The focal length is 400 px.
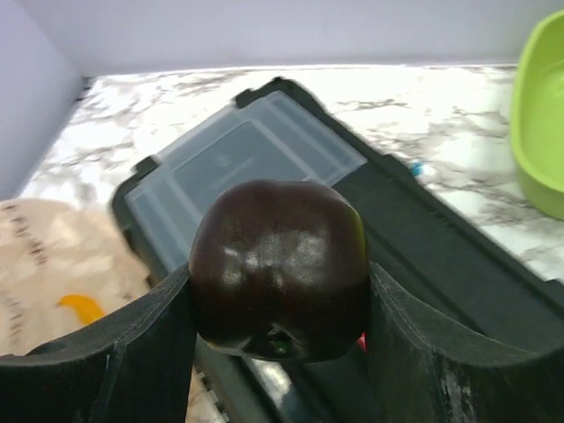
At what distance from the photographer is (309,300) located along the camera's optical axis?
0.365ft

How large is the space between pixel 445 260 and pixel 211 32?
57.8 centimetres

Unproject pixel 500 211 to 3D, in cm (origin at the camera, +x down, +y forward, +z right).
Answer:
(0.0, 43.1, 24.1)

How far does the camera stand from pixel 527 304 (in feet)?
0.609

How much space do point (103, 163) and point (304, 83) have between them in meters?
0.339

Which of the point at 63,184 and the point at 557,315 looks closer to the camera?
the point at 557,315

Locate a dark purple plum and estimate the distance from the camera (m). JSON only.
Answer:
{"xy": [277, 269], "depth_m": 0.112}

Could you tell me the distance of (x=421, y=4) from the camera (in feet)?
1.704

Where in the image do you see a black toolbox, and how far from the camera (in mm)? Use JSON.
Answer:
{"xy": [267, 157], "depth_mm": 279}

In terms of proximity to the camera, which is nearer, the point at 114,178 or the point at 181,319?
the point at 181,319

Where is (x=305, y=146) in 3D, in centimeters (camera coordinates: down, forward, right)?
(-4.4, 27.6, 1.6)

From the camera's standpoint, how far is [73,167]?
25.96 inches

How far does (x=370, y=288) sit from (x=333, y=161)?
14.7 cm

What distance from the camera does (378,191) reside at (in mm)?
242

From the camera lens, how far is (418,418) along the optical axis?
8.1 centimetres

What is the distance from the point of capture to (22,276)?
358 mm

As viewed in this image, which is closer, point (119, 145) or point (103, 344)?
point (103, 344)

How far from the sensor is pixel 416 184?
0.239m

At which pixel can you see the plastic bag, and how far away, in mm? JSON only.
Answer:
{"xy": [22, 269], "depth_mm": 360}

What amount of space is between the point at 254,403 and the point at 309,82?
20.52 inches
